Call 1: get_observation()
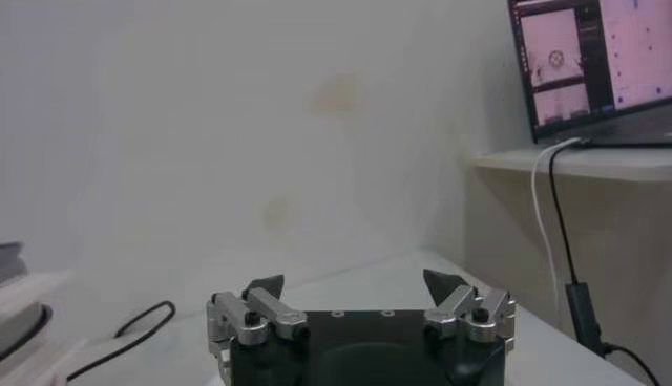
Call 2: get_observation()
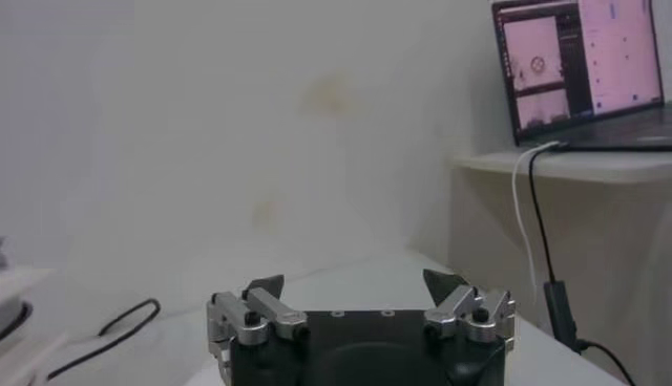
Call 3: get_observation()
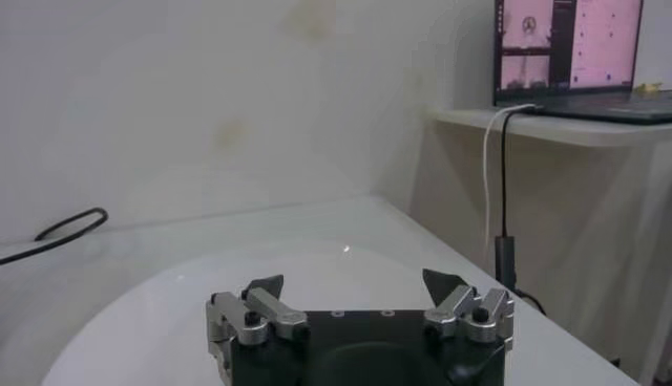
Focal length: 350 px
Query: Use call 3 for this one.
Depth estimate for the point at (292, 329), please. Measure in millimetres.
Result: ~143 millimetres
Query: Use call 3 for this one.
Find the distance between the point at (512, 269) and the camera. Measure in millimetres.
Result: ~470 millimetres
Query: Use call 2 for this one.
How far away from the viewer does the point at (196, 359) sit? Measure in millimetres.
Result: ~463 millimetres
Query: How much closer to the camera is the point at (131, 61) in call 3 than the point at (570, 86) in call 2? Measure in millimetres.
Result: 104 millimetres
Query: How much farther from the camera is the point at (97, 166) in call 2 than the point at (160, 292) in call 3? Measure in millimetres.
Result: 210 millimetres
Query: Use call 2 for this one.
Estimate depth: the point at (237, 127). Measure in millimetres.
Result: ~616 millimetres
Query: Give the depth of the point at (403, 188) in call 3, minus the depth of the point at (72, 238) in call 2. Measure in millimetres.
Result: 163 millimetres
